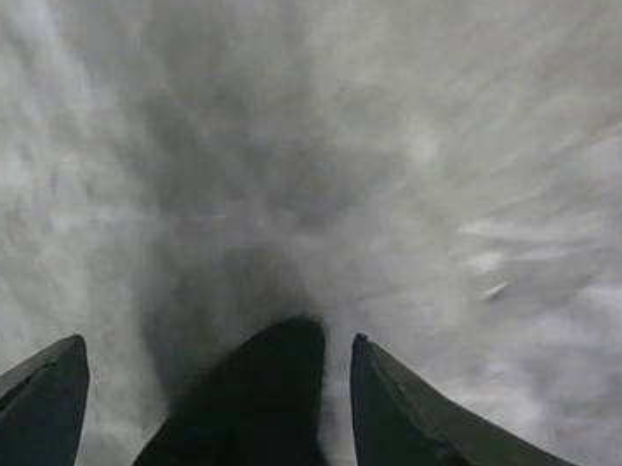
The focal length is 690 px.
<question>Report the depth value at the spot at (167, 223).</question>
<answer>16.7 centimetres.</answer>
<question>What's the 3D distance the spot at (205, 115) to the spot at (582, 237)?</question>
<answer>10.1 centimetres.</answer>
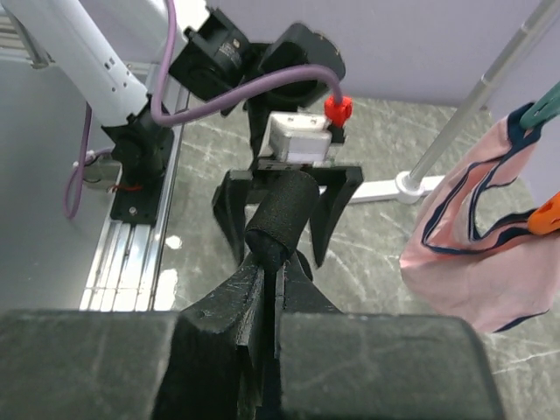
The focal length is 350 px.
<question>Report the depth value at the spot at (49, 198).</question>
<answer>53.7 centimetres.</answer>
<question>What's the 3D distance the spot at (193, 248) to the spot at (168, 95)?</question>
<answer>34.9 centimetres.</answer>
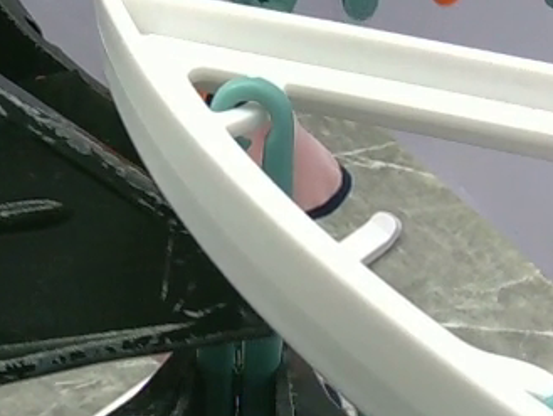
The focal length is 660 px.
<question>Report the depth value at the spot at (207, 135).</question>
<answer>8.8 centimetres.</answer>
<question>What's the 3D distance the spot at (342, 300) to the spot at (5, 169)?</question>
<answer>5.7 centimetres.</answer>
